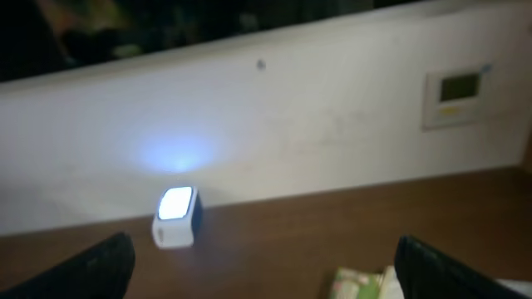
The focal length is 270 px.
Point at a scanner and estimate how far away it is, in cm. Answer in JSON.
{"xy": [174, 218], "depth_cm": 58.6}
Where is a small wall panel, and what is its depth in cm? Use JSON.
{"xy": [453, 98], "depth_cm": 58.4}
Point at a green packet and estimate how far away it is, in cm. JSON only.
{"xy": [357, 285], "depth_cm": 38.1}
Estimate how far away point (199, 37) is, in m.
0.583
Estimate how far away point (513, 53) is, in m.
0.545
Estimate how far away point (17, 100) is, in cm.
61.4
